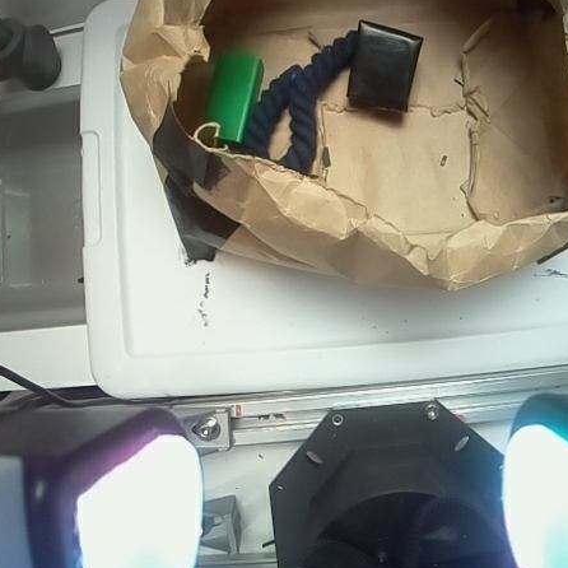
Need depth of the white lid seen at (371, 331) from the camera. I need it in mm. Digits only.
281

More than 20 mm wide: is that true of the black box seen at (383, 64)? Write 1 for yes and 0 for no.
1

